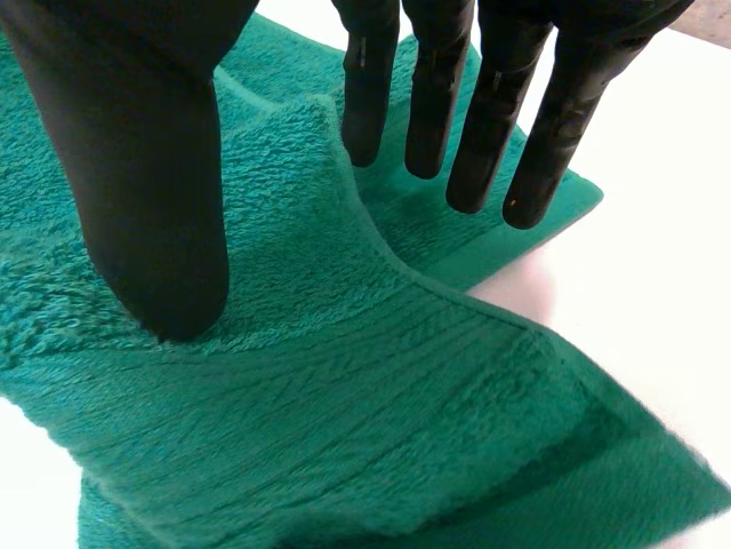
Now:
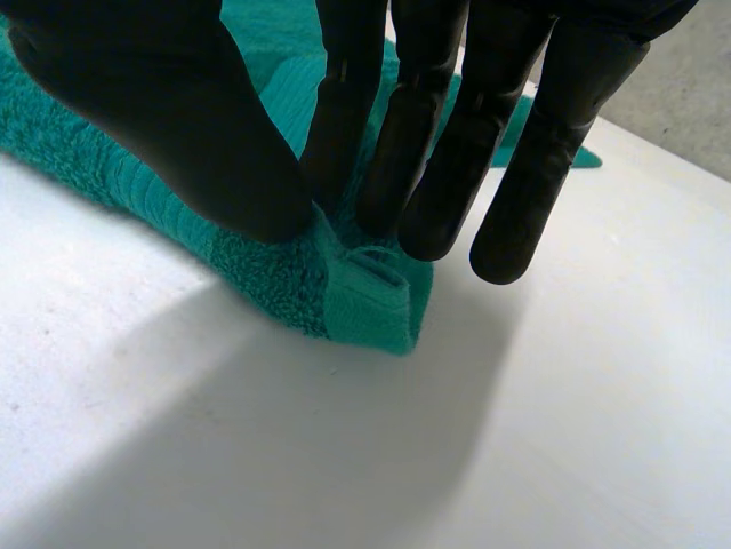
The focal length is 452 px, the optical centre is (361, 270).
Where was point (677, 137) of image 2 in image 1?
out of view
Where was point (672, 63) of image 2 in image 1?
out of view
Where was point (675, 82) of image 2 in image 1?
out of view
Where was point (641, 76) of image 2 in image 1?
out of view
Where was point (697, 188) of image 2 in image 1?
out of view
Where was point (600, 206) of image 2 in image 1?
out of view
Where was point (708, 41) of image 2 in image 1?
out of view
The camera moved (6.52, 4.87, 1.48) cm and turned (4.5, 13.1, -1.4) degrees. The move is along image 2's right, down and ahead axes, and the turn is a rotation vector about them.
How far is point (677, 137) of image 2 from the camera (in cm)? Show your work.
Match in image 1: out of view, so can't triangulate
Depth ≈ 52.4 cm
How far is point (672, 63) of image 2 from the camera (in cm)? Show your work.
Match in image 1: out of view, so can't triangulate
Depth ≈ 49.8 cm
